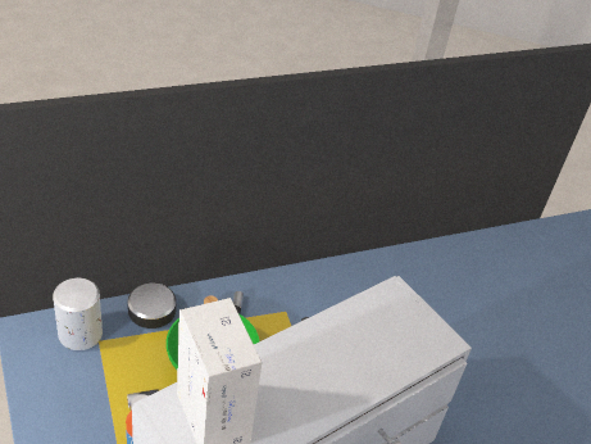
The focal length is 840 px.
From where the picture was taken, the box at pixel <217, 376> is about 0.94 metres away.
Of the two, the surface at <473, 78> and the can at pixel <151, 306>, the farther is the surface at <473, 78>.
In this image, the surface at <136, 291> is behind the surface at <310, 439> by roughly 0.41 metres.
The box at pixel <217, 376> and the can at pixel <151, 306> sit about 0.57 metres from each other.
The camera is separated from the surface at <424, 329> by 1.25 metres.
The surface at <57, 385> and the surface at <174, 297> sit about 0.25 metres from each other.
